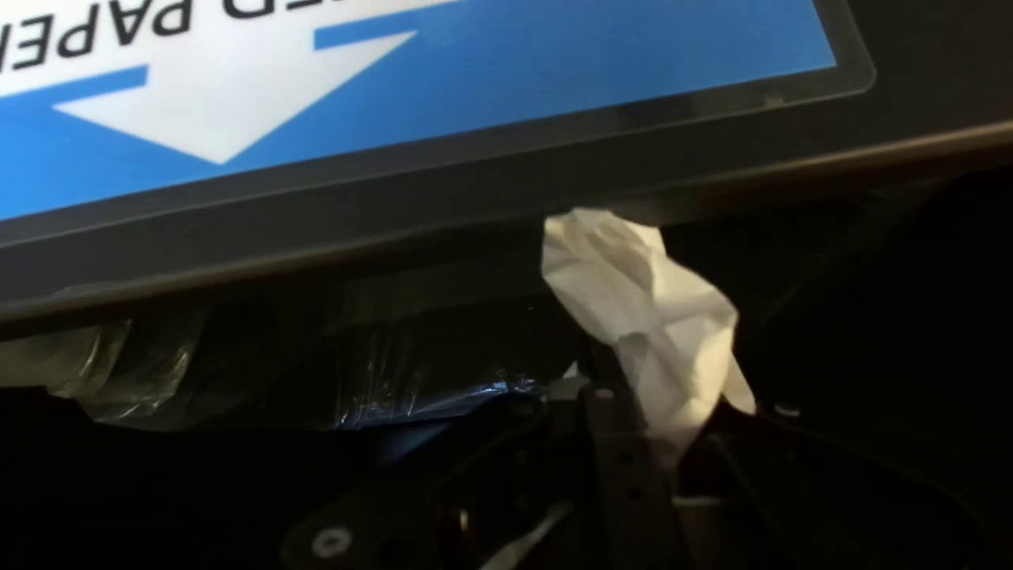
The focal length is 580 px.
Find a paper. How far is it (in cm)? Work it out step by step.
Location: (662, 347)
Opposite edges: (580, 209), (716, 404)
Size in pixels = sqrt((716 - 580)^2 + (404 - 209)^2) = 238 px
Physical size: about 5.1 cm
Distance from the camera = focal length * physical size / size in pixels = 580 * 5.1 / 238 = 12.4 cm
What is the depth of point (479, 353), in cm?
51.4
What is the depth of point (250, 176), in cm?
13.3
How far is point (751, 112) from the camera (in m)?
0.123
